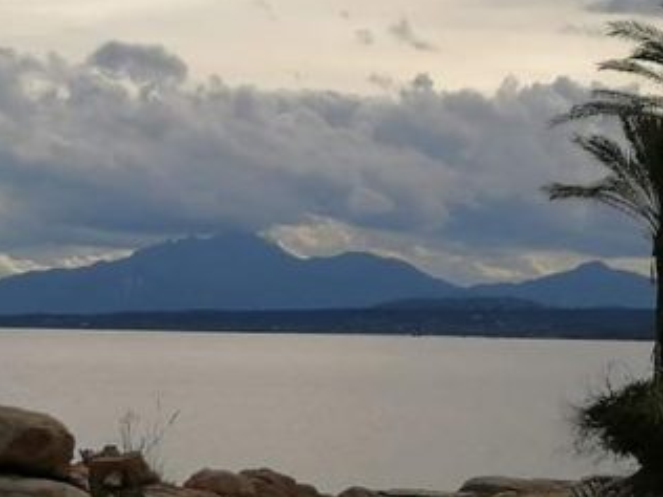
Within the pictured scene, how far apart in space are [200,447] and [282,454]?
383cm

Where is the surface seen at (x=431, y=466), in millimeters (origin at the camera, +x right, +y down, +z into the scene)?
(3207, 7014, 62994)

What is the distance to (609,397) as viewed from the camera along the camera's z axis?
26.4m

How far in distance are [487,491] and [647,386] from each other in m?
13.4

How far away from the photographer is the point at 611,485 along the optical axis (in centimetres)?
2633

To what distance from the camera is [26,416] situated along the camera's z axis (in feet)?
87.7

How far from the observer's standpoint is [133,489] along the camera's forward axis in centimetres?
2883

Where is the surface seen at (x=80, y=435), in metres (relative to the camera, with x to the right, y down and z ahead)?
(-9.55, 7.12, 75.17)

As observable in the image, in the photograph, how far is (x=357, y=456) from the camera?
6767cm

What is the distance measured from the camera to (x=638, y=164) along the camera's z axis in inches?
1388

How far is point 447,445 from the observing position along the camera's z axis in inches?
2938

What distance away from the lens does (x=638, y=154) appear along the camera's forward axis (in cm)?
3503

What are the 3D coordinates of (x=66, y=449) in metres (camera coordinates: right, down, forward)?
(-3.62, 2.75, 26.90)

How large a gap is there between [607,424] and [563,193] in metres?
12.1

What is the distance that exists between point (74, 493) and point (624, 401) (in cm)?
731

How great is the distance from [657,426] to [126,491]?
837cm

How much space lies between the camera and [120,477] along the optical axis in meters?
29.1
